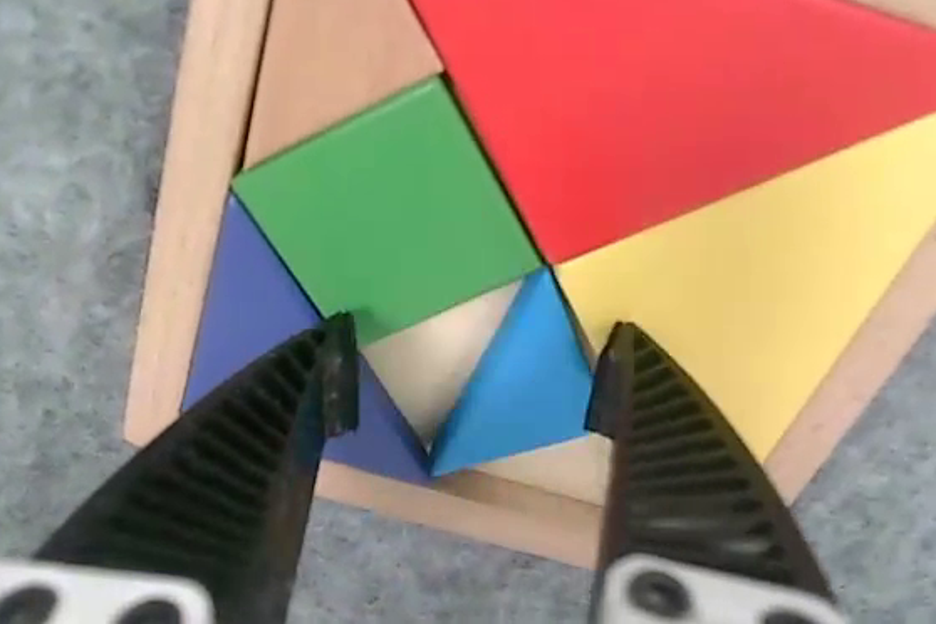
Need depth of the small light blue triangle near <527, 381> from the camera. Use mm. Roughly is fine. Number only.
138
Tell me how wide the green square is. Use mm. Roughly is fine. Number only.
38
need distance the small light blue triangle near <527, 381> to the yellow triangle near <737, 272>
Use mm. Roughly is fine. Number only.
40
